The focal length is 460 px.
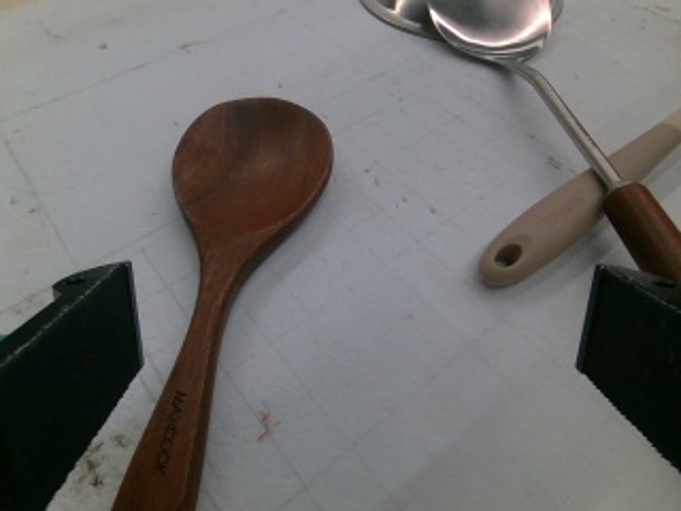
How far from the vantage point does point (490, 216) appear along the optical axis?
218 millimetres

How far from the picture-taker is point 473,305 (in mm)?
189

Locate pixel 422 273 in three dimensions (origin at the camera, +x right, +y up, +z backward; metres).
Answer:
(0.034, -0.008, -0.197)

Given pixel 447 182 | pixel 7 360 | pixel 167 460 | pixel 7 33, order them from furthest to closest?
1. pixel 7 33
2. pixel 447 182
3. pixel 167 460
4. pixel 7 360

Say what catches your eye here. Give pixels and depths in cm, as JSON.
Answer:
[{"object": "brown handle", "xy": [658, 239], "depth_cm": 17.6}, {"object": "dark wooden spoon", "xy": [250, 182], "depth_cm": 21.7}]

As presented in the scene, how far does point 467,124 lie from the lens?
0.257 meters

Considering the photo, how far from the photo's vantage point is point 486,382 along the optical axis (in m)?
0.170

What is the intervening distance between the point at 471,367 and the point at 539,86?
17.3 cm

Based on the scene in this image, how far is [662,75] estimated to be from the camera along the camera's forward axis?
293mm

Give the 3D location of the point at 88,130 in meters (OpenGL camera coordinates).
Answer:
(-0.138, 0.068, -0.242)

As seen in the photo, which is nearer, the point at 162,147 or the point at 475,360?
the point at 475,360

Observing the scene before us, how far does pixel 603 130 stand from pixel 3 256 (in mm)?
306

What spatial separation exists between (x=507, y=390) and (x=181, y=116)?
212mm

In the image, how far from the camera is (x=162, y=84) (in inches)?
10.60

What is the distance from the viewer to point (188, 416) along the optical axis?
14.4 cm

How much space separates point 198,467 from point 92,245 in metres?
0.112

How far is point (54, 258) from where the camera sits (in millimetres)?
192

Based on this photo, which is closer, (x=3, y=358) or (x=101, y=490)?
(x=3, y=358)
